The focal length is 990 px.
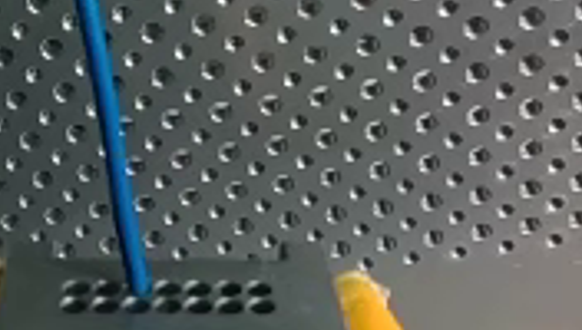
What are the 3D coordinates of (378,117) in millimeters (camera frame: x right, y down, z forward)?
(35, -19, 407)

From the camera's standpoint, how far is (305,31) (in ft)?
1.25

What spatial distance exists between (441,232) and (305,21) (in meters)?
0.12

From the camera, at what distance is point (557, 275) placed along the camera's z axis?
1.517ft

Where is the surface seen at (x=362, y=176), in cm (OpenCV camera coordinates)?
(2.9, 0.5, 42.3)

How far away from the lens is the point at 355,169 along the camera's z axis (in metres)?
0.42

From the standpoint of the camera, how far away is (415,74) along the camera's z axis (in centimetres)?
39.7

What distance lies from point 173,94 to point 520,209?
157 millimetres

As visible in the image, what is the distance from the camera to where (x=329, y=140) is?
416 mm

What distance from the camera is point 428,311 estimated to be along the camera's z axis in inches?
18.52

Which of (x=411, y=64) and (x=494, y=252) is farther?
(x=494, y=252)

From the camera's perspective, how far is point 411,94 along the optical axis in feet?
1.32

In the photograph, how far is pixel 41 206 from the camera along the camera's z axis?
16.52 inches

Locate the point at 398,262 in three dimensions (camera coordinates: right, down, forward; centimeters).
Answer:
(4.7, 4.3, 45.2)

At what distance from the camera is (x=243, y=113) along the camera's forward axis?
15.79 inches

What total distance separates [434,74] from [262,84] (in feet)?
0.22

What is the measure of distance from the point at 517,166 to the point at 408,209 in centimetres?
4.7

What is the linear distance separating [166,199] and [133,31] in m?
0.08

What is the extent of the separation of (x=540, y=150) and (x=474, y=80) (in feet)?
0.15
